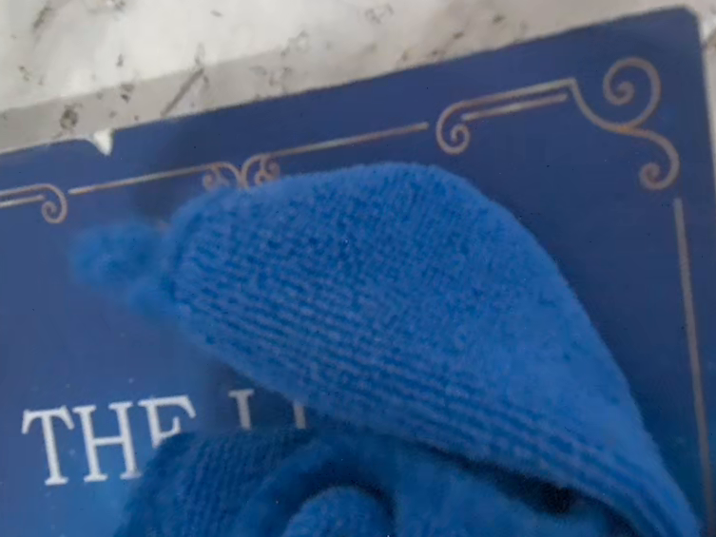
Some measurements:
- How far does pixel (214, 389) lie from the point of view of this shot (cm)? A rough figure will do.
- 10 centimetres.
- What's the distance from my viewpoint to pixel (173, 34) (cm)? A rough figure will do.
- 12 centimetres.
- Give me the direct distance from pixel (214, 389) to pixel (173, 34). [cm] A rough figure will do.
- 6 centimetres.
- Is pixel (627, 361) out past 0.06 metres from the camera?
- Yes.
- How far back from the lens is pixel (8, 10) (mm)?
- 131 millimetres.
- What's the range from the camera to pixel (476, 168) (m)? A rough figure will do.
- 0.09 metres.
